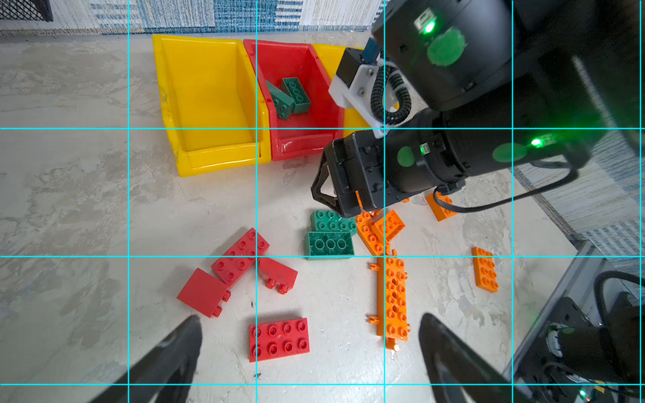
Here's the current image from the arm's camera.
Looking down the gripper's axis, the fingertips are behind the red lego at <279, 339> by 0.09 metres.
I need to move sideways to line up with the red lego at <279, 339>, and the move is 0.03 metres left.
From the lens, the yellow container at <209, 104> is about 0.37 metres away.
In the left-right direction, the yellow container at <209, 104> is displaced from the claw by 0.16 metres left.
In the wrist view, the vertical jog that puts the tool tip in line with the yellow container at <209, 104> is 0.04 metres up.
